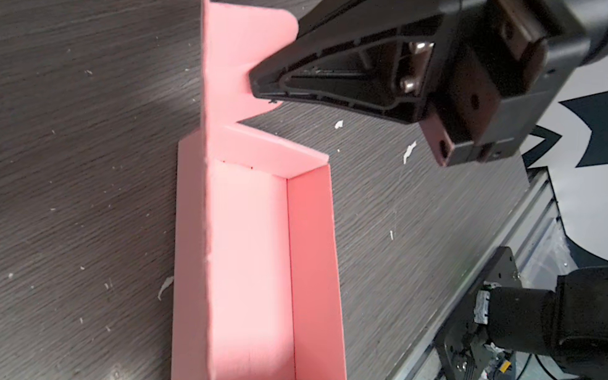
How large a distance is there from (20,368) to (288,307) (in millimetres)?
172

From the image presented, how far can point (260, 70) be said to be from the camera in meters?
0.186

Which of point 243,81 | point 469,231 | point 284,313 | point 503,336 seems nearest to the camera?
point 243,81

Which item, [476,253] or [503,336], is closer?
[503,336]

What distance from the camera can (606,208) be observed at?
73.0 centimetres

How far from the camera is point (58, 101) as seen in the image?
20.2 centimetres

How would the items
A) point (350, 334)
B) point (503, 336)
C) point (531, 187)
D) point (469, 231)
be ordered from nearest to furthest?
1. point (350, 334)
2. point (503, 336)
3. point (469, 231)
4. point (531, 187)

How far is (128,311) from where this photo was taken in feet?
0.728

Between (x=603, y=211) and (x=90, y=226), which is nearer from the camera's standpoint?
(x=90, y=226)

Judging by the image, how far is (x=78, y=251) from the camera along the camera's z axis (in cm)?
20.3

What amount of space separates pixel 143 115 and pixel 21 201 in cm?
8.7

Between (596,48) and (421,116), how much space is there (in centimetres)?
6.5

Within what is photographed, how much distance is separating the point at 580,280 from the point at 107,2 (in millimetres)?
469

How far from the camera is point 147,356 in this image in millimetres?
228

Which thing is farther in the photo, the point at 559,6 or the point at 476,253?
the point at 476,253

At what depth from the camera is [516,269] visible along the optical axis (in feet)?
1.971

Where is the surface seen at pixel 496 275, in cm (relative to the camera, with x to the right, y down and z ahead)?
(21.4, 9.4, 55.7)

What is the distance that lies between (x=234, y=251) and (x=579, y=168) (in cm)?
63.5

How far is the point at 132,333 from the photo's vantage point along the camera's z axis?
0.222 m

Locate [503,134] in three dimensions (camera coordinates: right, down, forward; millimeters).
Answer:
(74, -20, 186)

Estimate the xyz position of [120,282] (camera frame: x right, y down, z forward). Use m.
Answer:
(-0.105, 0.050, 0.220)

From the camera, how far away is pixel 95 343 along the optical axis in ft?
0.675

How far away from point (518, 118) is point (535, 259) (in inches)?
21.56
